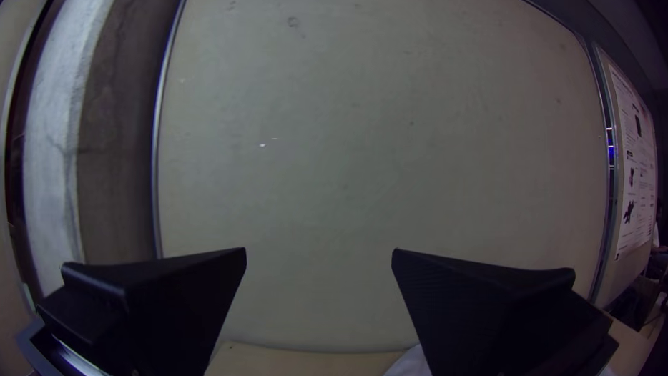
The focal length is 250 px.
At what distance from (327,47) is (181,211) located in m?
0.465

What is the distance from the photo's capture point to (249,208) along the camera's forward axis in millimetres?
464

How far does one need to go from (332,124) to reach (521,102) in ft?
1.607

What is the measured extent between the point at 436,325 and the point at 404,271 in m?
0.030

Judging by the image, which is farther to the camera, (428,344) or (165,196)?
(165,196)

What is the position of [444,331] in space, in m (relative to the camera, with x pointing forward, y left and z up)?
(0.064, -0.036, -0.046)

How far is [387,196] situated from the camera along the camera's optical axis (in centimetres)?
47.2

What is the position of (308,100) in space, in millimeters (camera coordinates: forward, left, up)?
(454, 47, 169)

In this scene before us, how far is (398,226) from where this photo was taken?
0.476m

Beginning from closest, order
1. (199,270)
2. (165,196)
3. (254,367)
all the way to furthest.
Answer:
(199,270) → (254,367) → (165,196)

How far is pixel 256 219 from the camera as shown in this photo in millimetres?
466

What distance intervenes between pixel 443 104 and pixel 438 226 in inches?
9.98

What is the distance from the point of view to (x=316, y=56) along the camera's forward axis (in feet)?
1.473

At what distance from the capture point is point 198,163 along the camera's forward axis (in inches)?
17.81

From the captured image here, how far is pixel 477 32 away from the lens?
0.451 metres

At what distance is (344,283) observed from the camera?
483mm

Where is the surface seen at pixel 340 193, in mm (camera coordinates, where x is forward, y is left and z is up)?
(469, -13, -10)

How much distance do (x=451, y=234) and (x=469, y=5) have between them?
59.5cm

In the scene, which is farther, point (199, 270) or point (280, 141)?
point (280, 141)

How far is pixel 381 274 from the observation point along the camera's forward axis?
0.483 metres

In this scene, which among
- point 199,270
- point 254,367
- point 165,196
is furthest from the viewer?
point 165,196

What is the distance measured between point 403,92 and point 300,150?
0.236 m
